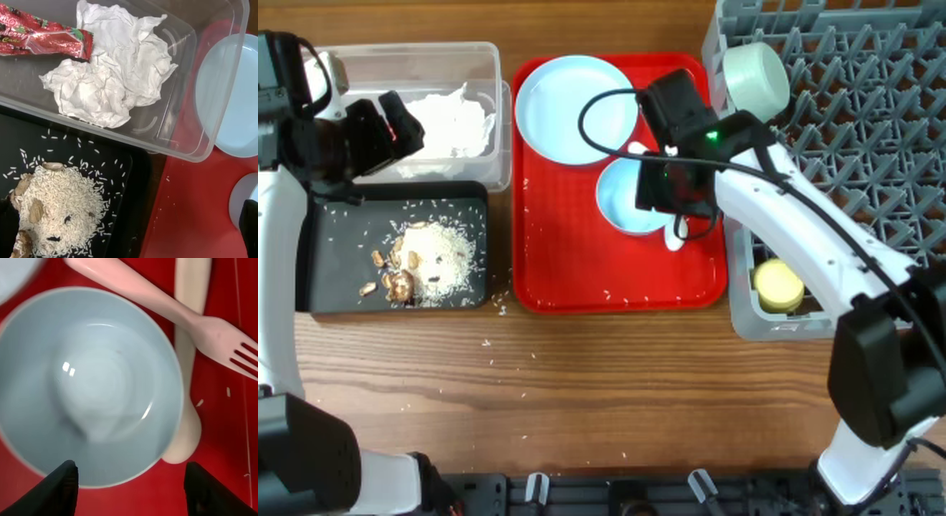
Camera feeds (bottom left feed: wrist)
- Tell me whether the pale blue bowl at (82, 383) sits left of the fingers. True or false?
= True.
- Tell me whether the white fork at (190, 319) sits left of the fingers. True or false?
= False.
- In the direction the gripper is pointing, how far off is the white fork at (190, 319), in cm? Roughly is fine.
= 9
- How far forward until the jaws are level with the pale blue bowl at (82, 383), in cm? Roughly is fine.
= 9
